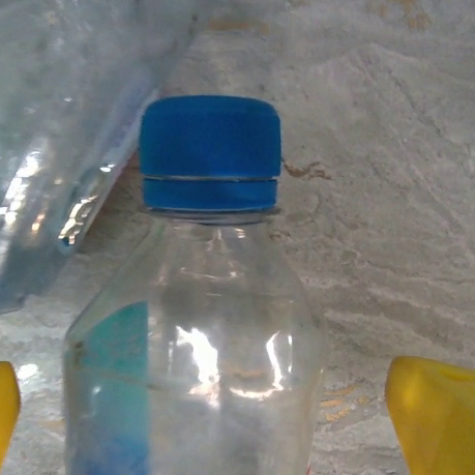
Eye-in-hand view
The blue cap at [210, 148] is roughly 1.2 in across.
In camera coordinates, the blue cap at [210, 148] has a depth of 3.1 in.
